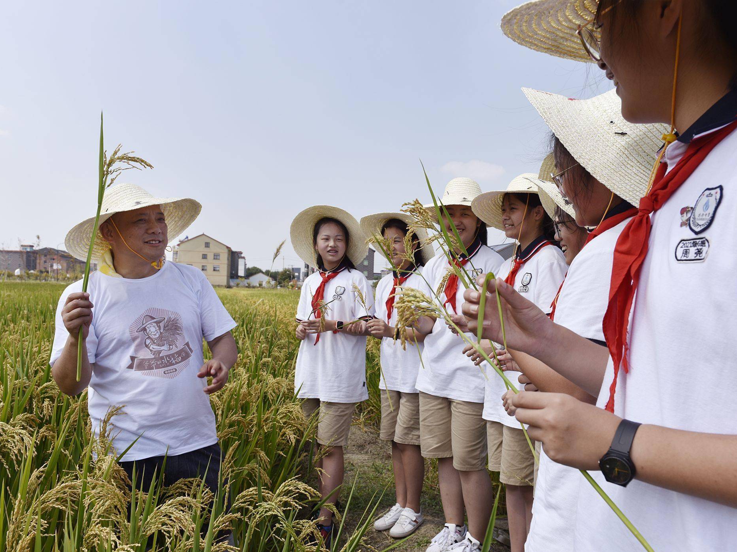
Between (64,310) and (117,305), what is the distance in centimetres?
41

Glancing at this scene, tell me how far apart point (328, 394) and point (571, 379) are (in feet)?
8.16

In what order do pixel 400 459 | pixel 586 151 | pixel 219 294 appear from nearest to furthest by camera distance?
pixel 586 151 < pixel 400 459 < pixel 219 294

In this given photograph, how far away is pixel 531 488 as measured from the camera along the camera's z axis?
2.68 metres

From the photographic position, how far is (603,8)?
96cm

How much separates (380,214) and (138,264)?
7.37ft

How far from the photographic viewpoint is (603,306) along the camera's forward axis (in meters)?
1.32

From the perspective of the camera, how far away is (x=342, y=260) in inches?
160

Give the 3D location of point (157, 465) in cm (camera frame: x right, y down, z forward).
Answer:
(-94, 85, 221)

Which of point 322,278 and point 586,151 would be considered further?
point 322,278

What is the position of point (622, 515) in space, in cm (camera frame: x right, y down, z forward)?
(39, 37, 77)

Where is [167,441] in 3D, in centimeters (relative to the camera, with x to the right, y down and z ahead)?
(-91, 75, 225)

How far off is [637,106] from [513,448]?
205 cm

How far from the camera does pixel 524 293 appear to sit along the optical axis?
270 cm

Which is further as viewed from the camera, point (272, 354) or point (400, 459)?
point (272, 354)

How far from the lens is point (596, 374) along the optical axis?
1194mm

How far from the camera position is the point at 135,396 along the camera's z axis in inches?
88.7

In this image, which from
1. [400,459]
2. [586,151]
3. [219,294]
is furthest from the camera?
[219,294]

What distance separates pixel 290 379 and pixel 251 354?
0.63 m

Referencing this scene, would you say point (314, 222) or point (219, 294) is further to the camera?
point (219, 294)

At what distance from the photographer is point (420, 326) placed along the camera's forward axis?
3.29 meters

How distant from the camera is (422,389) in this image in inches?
130

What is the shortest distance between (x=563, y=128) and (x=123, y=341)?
80.6 inches
